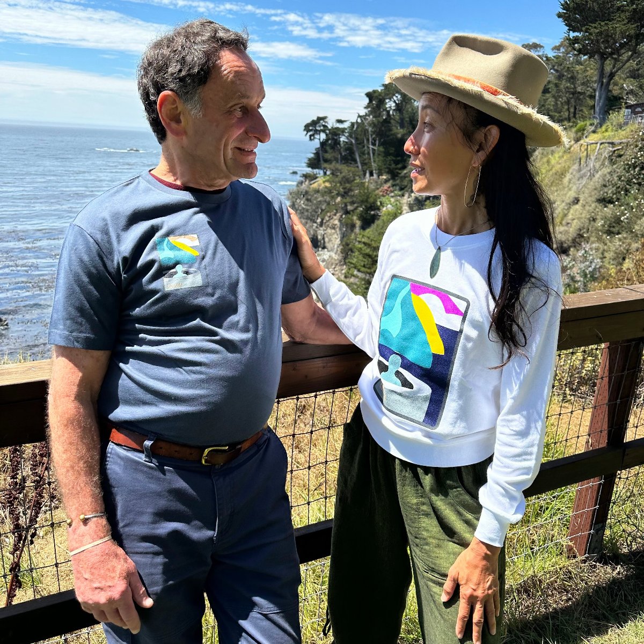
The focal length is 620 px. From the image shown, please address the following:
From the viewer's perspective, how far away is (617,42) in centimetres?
3772

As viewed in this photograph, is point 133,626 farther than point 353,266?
No

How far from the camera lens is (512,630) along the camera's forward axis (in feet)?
7.36

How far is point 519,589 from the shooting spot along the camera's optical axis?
240 centimetres

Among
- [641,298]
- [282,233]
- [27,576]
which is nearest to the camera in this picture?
[282,233]

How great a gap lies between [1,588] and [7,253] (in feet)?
165

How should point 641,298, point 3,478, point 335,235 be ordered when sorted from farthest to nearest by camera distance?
point 335,235 > point 3,478 > point 641,298

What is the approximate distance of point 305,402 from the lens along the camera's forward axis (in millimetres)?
5727

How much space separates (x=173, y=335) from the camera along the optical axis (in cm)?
138

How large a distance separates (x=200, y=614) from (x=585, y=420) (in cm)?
411

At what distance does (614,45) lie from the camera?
124 ft

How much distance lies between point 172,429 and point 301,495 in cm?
254

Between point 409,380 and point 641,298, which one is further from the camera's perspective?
point 641,298

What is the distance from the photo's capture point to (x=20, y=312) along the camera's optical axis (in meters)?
32.2

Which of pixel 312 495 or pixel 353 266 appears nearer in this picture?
pixel 312 495

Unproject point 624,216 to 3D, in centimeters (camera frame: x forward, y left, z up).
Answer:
(1747, -856, 298)

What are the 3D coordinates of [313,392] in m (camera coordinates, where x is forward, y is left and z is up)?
(1.87, 0.03, -0.21)

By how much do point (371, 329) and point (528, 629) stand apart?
136 cm

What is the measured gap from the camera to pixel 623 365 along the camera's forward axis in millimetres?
2389

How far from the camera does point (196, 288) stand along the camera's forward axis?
1.38 metres

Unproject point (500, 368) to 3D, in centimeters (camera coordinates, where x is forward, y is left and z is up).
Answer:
(144, -42, -11)

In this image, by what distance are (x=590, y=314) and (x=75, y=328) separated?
1633 millimetres

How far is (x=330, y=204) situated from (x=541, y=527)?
6878 centimetres
